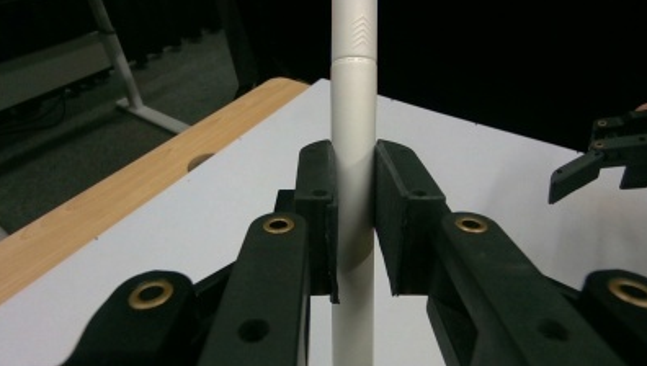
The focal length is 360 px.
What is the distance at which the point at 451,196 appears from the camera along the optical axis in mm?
377

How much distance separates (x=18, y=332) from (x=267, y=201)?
22.6 cm

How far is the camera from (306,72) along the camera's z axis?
49.47 inches

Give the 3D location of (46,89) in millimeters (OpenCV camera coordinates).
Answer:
(-1120, -380, 1446)

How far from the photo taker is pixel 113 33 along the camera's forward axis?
4.952ft

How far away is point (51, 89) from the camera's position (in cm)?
146.0

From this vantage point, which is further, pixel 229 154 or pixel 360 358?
pixel 229 154

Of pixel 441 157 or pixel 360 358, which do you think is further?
pixel 441 157

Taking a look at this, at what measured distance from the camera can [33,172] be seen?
145.0 cm

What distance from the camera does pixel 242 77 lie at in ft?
4.952

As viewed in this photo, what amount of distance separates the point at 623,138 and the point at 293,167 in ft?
0.988

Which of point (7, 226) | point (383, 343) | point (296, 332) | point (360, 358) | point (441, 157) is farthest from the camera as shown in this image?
point (7, 226)

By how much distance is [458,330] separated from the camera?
2.75 inches

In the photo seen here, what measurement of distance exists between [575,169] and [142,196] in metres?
0.416

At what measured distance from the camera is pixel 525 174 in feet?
1.316

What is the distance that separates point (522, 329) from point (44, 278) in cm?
38.3

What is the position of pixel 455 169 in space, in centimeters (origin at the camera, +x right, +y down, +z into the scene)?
(15.3, -1.6, 41.1)

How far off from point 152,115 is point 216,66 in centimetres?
63.3

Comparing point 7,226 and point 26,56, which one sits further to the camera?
point 26,56

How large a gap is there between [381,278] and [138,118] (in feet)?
5.804

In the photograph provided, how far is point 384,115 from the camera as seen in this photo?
0.499 meters

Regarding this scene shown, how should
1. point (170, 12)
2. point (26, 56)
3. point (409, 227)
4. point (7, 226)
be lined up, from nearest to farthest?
point (409, 227)
point (7, 226)
point (26, 56)
point (170, 12)

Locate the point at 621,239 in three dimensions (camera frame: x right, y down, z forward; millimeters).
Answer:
(284, 54, 330)
